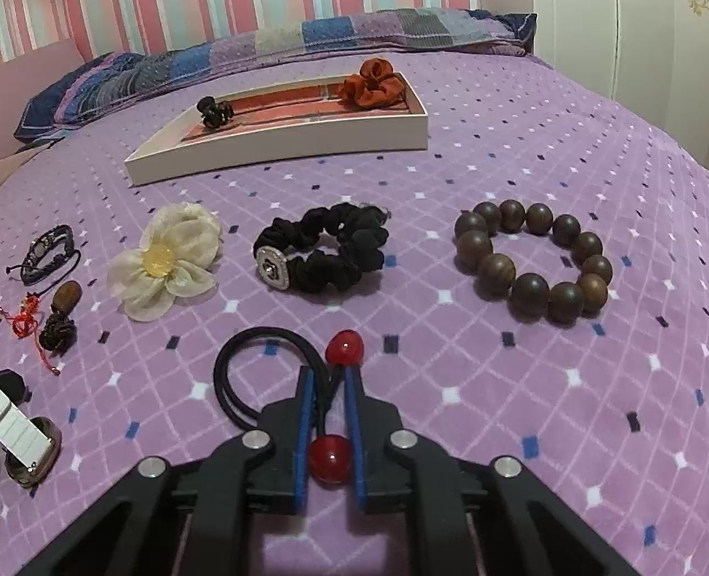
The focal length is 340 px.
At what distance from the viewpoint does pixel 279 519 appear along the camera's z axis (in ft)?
0.294

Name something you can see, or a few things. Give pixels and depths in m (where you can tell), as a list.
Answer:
- wooden bead bracelet [534, 267]
- cream flower scrunchie [168, 263]: 0.168 m
- black scrunchie [318, 257]: 0.154 m

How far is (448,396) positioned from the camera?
0.394ft

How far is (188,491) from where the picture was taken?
0.197ft

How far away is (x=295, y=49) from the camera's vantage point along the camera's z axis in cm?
88.6

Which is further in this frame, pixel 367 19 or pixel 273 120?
pixel 367 19

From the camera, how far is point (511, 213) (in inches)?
7.45

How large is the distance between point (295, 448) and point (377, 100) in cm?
42.3

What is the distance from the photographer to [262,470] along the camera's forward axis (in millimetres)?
70

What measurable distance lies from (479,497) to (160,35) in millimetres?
2114

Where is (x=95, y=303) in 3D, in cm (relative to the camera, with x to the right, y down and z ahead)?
(-17.1, 1.1, 17.9)

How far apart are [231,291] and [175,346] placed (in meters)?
0.044

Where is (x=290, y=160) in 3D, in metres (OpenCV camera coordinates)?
(-0.060, -0.122, 0.307)

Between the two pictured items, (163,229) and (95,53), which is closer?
(163,229)

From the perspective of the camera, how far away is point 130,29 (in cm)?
116.3

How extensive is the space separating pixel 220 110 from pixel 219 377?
1.435ft

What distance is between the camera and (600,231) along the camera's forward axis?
0.619 feet

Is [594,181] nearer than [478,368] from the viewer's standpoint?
No
